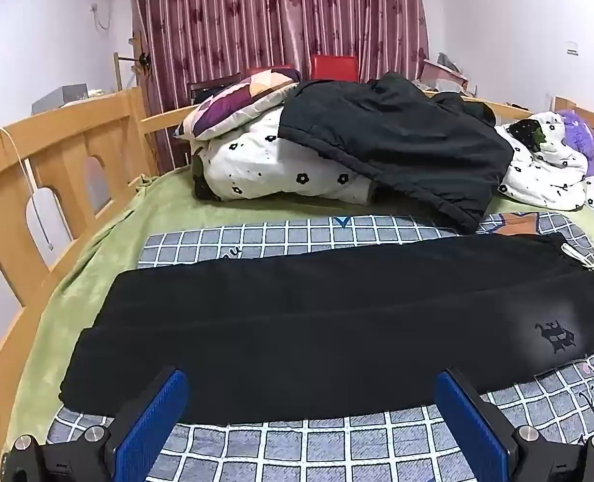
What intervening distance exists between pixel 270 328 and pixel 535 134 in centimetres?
121.2

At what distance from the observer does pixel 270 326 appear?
1.177 ft

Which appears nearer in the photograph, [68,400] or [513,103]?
[68,400]

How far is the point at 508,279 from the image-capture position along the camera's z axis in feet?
1.335

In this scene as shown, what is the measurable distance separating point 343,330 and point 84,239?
0.671 meters

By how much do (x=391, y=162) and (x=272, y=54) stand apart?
1.953 metres

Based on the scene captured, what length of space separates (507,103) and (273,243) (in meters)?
1.948

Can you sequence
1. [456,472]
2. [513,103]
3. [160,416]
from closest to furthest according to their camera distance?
[160,416] → [456,472] → [513,103]

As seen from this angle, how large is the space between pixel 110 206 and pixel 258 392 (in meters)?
0.768

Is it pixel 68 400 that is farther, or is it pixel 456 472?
pixel 68 400

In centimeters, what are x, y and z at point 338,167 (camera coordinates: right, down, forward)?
(9.0, -16.6, 64.7)

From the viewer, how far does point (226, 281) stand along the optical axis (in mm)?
457

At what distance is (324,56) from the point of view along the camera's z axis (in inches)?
75.91

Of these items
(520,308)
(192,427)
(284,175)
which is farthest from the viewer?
(284,175)

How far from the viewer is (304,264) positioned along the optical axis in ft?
1.570

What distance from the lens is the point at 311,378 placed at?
0.287 m

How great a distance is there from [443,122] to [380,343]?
50.9cm

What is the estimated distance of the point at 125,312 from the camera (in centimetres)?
41.4

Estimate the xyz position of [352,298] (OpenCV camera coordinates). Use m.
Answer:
(0.078, 0.080, 0.409)

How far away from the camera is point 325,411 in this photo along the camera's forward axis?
26.3 cm

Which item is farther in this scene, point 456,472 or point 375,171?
point 375,171

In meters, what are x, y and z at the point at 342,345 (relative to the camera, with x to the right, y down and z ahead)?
(0.051, 0.116, 0.313)

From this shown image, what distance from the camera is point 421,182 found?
1.789ft
